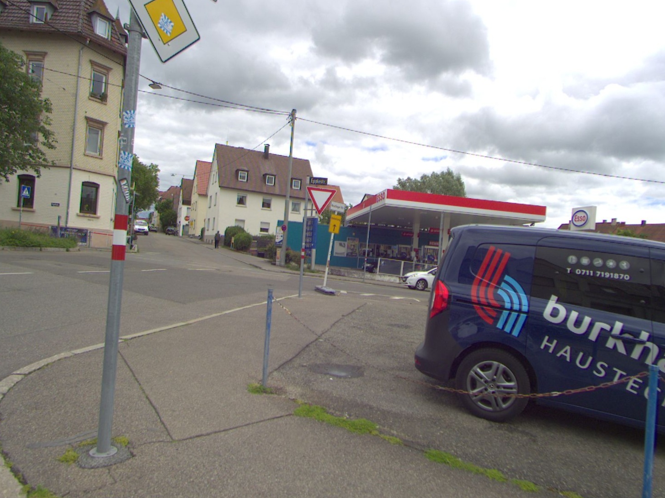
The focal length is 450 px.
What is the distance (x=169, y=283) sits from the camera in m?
12.1

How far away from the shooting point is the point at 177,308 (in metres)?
8.58

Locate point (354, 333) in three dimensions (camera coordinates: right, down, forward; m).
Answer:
(0.38, 1.36, 7.49)

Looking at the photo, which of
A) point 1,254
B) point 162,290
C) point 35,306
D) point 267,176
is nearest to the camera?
point 35,306

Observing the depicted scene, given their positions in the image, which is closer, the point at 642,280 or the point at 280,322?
the point at 642,280

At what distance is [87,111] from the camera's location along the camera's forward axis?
27091mm

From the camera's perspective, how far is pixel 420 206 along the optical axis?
28916 mm

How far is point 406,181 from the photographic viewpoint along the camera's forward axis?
5603 centimetres

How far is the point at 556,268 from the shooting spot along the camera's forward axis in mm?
4011

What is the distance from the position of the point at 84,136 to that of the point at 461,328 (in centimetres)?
2879

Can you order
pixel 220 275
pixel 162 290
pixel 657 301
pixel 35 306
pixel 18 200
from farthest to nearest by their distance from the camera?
1. pixel 18 200
2. pixel 220 275
3. pixel 162 290
4. pixel 35 306
5. pixel 657 301

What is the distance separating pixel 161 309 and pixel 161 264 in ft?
34.7

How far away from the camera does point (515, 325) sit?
405 cm

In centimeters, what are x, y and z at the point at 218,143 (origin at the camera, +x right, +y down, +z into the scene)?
(-1434, -1279, 5677)

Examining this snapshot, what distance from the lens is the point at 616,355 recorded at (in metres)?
3.73

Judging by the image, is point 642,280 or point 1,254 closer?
point 642,280

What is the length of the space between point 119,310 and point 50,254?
10809 mm

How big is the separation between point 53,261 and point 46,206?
14.6 m

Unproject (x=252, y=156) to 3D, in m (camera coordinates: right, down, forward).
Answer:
(-10.23, -11.29, 57.58)

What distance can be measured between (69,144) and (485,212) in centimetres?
2577

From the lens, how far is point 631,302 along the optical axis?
3.83 meters

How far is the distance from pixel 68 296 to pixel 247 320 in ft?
11.3

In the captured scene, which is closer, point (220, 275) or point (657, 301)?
point (657, 301)
